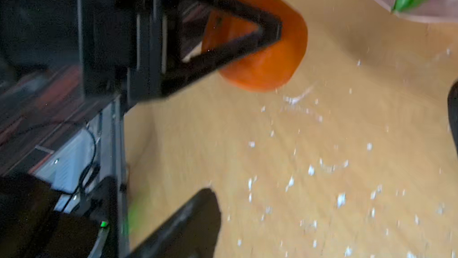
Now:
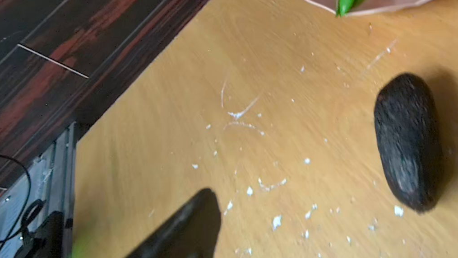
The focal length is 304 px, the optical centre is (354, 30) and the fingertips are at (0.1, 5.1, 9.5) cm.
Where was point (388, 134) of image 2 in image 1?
out of view
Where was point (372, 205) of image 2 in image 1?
[439, 190]
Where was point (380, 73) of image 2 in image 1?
[441, 72]
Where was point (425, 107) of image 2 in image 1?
out of view
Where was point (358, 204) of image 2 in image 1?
[424, 189]
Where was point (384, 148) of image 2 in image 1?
out of view
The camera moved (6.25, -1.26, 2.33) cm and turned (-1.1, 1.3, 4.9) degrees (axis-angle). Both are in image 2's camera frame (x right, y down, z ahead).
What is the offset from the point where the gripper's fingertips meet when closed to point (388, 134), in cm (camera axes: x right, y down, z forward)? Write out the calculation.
Same point in image 1: out of view, so can't triangulate
Estimated depth ≈ 21.9 cm
Right of the camera ≈ 2.5 cm
Down from the camera ≈ 7.0 cm
Offset = (right, down, depth) − fingertips = (2.5, 7.0, 21.9) − (0.1, 5.1, 9.5) = (2.4, 1.9, 12.4) cm
Between the fingers? no
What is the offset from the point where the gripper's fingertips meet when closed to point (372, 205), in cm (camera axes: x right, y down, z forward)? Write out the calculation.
Same point in image 1: (439, 190)
Lens distortion: small
Without the rotation = (439, 190) rotated by (1.1, -1.3, -4.9) degrees = (444, 174)
Disparity in x = 444 − 372 = 72 px
Pixels from centre = 444 − 354 = 90 px
Depth = (focal length × move right − pixels from centre × move ahead) / disparity = (304 × 6.25 − 90 × 2.33) / 72 = (1900 − 209.7) / 72 = 1690.3 / 72 = 23.5 cm
Right of the camera ≈ 1.4 cm
Down from the camera ≈ 12.6 cm
Offset = (right, down, depth) − fingertips = (1.4, 12.6, 23.5) − (0.1, 5.1, 9.5) = (1.3, 7.5, 14.0) cm
Between the fingers? no
